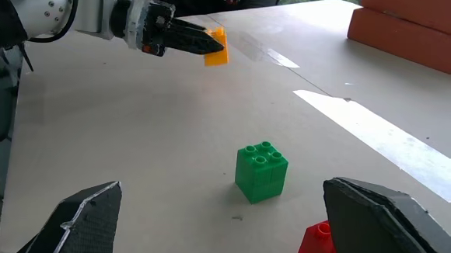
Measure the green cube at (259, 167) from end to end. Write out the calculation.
True size ≈ 4.5 cm
Opposite edges: (252, 146), (270, 196)
Apparent size = sqrt((270 - 252)^2 + (196 - 146)^2) = 53 px
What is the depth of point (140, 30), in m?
0.378
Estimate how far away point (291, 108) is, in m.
0.378
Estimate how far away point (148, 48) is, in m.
0.398
